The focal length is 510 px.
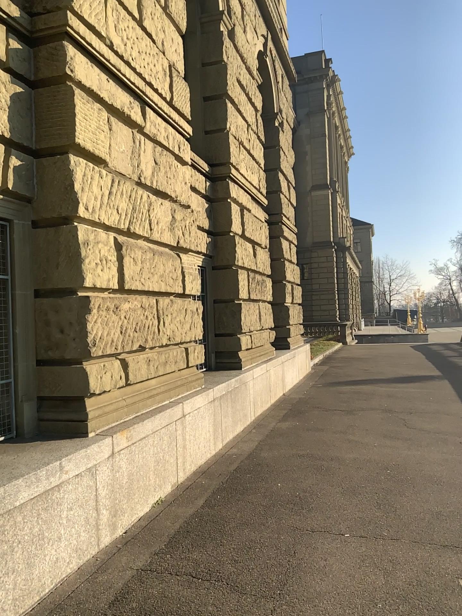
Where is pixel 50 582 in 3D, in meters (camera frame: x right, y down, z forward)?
(-1.01, 1.58, 2.87)

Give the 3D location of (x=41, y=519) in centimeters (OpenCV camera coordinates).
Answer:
(-104, 120, 281)

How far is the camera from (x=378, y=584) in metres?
2.91

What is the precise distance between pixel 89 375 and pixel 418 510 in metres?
2.69

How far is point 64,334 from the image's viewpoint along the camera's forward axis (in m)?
3.69

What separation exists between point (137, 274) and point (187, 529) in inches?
80.3

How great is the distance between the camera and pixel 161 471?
13.8ft

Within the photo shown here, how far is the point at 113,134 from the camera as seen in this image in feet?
14.2

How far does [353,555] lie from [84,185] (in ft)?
10.3

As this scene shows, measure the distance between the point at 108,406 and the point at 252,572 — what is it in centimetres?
157

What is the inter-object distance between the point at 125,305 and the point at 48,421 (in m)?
1.05

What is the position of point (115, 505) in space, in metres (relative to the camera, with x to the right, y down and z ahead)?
(-0.80, 1.43, 3.59)

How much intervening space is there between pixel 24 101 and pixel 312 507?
372 cm

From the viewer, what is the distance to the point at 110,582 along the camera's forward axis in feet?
9.66

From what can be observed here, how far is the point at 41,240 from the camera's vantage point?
3666 mm

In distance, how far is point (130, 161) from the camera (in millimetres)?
4512

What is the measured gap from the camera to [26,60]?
12.0 ft

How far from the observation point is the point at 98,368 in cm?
377
